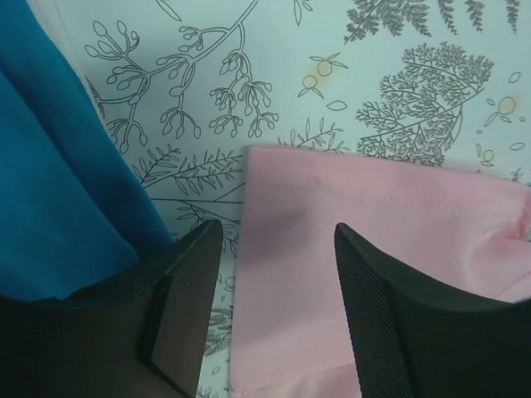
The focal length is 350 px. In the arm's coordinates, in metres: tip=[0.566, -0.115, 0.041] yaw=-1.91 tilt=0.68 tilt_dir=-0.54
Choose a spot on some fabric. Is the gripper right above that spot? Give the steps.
Fabric: at (80, 219)
Where the gripper would land: (269, 215)
Offset right in the picture ~ -0.066 m
Offset up in the picture ~ 0.017 m
Picture right, in the arm's axes = (cos(yaw), sin(yaw)) = (cos(-1.91), sin(-1.91)) = (-0.333, -0.943)
Picture up, in the arm's axes = (-sin(yaw), cos(yaw)) = (0.943, -0.333)
Move = offset right * picture right + offset up * picture up = -0.066 * (-0.333, -0.943) + 0.017 * (0.943, -0.333) = (0.038, 0.057) m
New position = tip + move = (0.566, -0.115) + (0.038, 0.057) = (0.604, -0.058) m
Distance to move = sqrt(0.038**2 + 0.057**2) = 0.069 m
Lined up (within 0.02 m)? 0.069 >= 0.02, so no
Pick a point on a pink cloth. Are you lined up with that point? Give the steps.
Pink cloth: at (455, 224)
Where the gripper would land: (269, 215)
Offset right in the picture ~ 0.099 m
Offset up in the picture ~ -0.010 m
Picture right, in the arm's axes = (cos(yaw), sin(yaw)) = (cos(-1.91), sin(-1.91)) = (-0.333, -0.943)
Picture up, in the arm's axes = (-sin(yaw), cos(yaw)) = (0.943, -0.333)
Move = offset right * picture right + offset up * picture up = 0.099 * (-0.333, -0.943) + (-0.010) * (0.943, -0.333) = (-0.042, -0.090) m
New position = tip + move = (0.566, -0.115) + (-0.042, -0.090) = (0.524, -0.205) m
Distance to move = sqrt((-0.042)**2 + (-0.090)**2) = 0.099 m
Lined up (within 0.02 m)? 0.099 >= 0.02, so no
